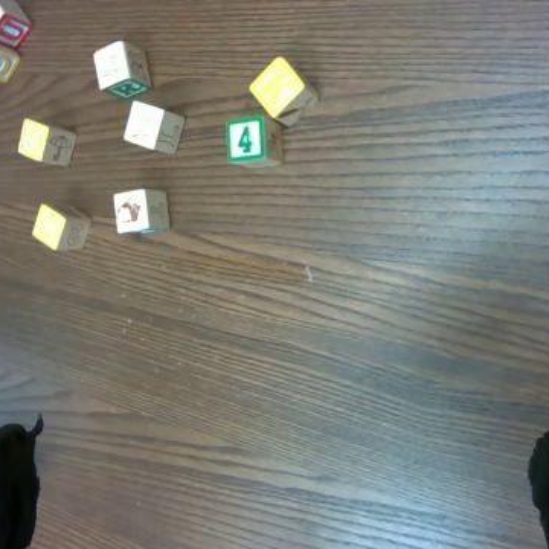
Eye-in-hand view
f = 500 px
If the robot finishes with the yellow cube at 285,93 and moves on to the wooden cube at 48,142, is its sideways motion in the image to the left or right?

left

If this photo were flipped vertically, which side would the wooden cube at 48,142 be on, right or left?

left

